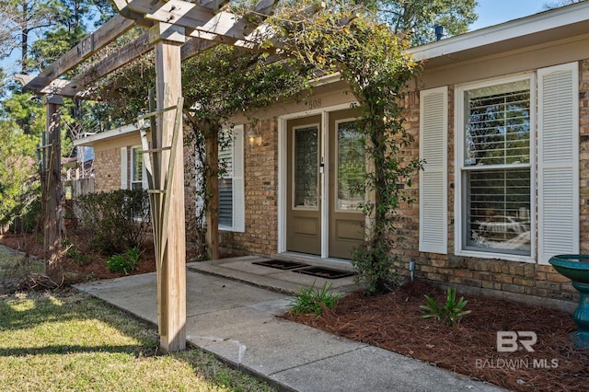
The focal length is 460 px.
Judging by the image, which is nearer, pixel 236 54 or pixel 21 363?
pixel 21 363

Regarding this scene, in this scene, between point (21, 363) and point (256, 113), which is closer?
point (21, 363)

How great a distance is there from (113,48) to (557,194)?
5547 millimetres

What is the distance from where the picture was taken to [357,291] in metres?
4.94

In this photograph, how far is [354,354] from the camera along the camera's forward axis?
3.30 meters

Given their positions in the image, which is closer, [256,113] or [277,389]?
[277,389]

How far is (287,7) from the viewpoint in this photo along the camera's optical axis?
4.20 metres

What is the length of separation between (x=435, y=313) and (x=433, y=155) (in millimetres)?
1901

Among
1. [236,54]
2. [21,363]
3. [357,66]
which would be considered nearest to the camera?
[21,363]

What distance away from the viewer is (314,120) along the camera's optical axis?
706 cm

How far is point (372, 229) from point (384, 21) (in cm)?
215

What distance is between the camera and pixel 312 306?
434cm

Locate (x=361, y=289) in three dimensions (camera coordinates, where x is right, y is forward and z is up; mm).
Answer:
(732, 5000, -1025)

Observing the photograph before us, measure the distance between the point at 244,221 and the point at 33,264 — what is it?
3.22 metres

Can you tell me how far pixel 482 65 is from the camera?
4.73 meters

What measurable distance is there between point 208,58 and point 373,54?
226 centimetres

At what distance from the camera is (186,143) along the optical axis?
298 inches

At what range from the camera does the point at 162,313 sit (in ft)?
11.3

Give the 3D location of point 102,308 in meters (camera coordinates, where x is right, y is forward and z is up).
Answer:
(-2.01, 4.78, -1.18)

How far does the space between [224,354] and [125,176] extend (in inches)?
362

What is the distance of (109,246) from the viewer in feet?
26.3

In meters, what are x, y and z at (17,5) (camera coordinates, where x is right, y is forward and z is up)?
(-9.88, 16.23, 6.77)

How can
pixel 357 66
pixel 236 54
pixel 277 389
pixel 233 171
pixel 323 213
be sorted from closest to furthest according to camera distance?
pixel 277 389 < pixel 357 66 < pixel 236 54 < pixel 323 213 < pixel 233 171
